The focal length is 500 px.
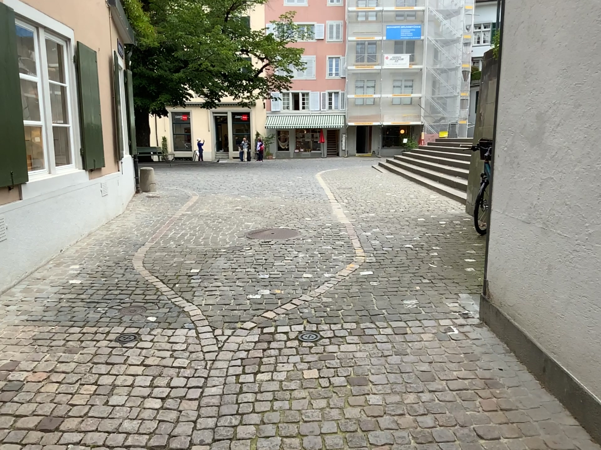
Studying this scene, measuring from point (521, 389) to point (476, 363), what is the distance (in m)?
0.30

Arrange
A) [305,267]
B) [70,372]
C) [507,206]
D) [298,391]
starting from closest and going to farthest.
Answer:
[298,391]
[70,372]
[507,206]
[305,267]

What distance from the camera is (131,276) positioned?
4473mm

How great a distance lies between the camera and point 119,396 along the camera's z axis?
2574 millimetres

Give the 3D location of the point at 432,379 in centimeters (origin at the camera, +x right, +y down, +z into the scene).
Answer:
(73, 82, 266)

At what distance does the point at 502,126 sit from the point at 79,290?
3.39m

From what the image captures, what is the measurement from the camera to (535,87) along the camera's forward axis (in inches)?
106

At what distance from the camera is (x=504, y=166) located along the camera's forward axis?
3.03 meters

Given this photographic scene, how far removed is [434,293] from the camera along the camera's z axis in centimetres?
398

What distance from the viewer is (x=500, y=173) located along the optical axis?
310cm

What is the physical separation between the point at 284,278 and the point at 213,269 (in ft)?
2.33

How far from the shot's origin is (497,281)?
125 inches

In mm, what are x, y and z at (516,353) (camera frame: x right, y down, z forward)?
(1266, 739, 2865)

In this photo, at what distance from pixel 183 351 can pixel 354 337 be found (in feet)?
3.54

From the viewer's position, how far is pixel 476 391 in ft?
8.32

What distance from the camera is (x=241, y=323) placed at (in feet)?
11.4

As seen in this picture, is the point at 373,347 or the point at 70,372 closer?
the point at 70,372

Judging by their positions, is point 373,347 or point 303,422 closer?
point 303,422

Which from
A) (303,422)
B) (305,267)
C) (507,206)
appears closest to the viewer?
(303,422)

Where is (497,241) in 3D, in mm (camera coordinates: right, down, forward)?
(1272, 102, 3146)

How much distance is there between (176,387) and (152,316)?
1003 mm

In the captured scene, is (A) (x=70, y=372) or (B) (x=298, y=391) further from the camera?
(A) (x=70, y=372)

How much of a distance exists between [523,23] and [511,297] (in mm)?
1578
